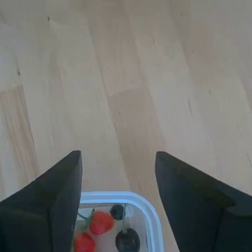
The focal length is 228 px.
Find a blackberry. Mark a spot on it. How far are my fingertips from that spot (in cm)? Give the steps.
Where the fingertips would meet: at (123, 165), depth ~ 10.9 cm
Blackberry: at (126, 239), depth ~ 21.6 cm
Forward = object depth - fingertip depth = 21.6 - 10.9 = 10.7 cm
Right of the fingertips ~ 1.3 cm
Down from the fingertips ~ 9.0 cm
Distance = sqrt(forward**2 + right**2 + down**2) = sqrt(10.7**2 + 1.3**2 + 9.0**2) = 14.0 cm
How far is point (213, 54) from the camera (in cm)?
24.2
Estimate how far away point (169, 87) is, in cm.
24.5
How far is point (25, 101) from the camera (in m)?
0.268
